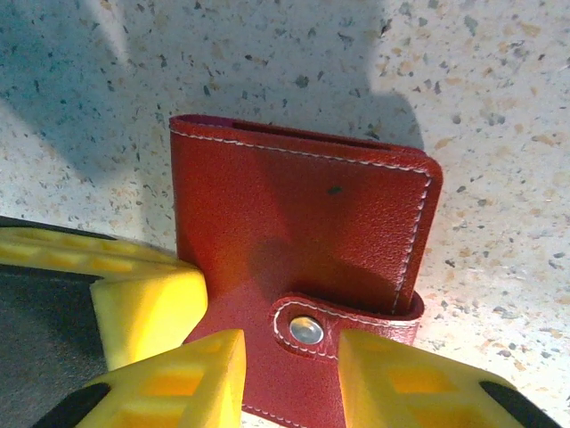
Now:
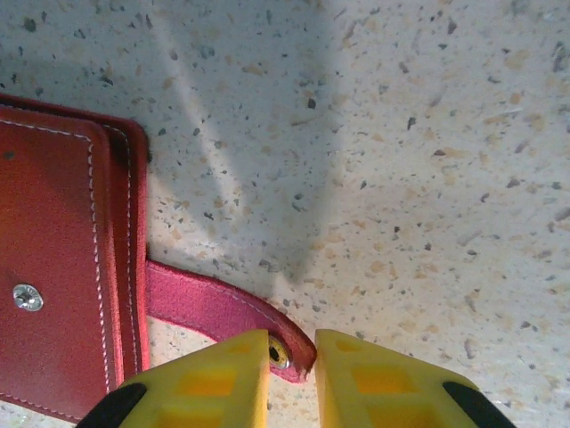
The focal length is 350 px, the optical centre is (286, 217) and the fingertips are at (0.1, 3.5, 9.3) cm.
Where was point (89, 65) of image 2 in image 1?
[357, 120]
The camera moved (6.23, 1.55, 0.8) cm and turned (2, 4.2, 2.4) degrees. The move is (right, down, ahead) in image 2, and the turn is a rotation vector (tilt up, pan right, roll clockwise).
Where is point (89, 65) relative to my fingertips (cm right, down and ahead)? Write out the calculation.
Same point in image 1: (357, 120)
Lens distortion: small
With the camera's turn undone = (357, 120) rotated by (-2, -4.2, -2.4) degrees = (326, 132)
Parallax in x = 326 − 89 = 237 px
Pixels from centre = 326 − 286 = 40 px
Depth = (focal length × move right − pixels from centre × move ahead) ÷ parallax = (350 × 6.23 − 40 × 0.8) ÷ 237 = (2180.5 − 32) ÷ 237 = 2148.5 ÷ 237 = 9.1 cm
Right of the camera = (x − centre x) × depth ÷ focal length = (89 − 286) × 9.1 ÷ 350 = -5.1 cm
Down from the camera = (y − centre y) × depth ÷ focal length = (65 − 217) × 9.1 ÷ 350 = -4.0 cm
Offset = (right, down, depth) − fingertips = (-5.1, -4.0, 9.1) − (0.1, 3.5, 9.3) = (-5.2, -7.5, -0.2) cm
Is that point where the fingertips would close? no
